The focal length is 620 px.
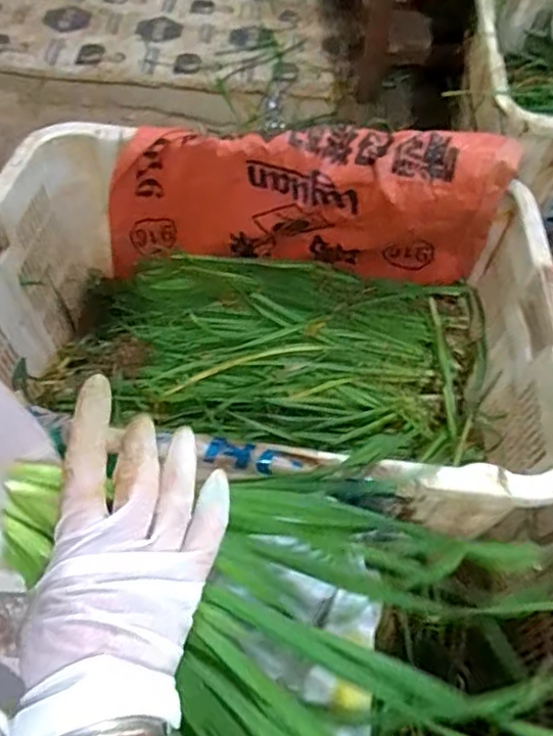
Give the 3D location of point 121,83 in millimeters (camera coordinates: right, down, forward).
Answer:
(-417, -764, 1592)

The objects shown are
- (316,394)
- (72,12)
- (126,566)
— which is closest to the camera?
(126,566)

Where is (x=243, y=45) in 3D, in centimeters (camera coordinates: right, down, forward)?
(-9.5, -93.2, 170.5)

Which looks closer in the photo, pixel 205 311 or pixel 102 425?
pixel 102 425

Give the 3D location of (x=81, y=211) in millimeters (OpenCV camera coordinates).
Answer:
(-304, -245, 944)

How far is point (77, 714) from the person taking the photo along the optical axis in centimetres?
26.8

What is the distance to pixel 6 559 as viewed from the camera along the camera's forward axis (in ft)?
1.069

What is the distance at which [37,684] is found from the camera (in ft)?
0.928

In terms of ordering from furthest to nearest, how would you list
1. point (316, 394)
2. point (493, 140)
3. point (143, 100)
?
point (143, 100) > point (316, 394) > point (493, 140)

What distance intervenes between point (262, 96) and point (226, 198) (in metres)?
0.804

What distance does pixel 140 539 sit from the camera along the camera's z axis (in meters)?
0.318

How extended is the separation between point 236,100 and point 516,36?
0.691 meters

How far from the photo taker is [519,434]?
73.1cm

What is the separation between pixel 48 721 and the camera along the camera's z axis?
0.882 feet

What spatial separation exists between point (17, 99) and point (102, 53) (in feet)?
0.898

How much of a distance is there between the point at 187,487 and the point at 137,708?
0.339 feet

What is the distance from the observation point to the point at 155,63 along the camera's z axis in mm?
1606

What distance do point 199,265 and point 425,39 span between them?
917 mm

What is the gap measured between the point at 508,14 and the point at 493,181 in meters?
0.737

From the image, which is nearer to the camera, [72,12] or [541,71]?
[541,71]

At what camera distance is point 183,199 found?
3.013 feet

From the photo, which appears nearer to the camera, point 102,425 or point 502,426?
point 102,425

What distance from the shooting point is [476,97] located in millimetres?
1070
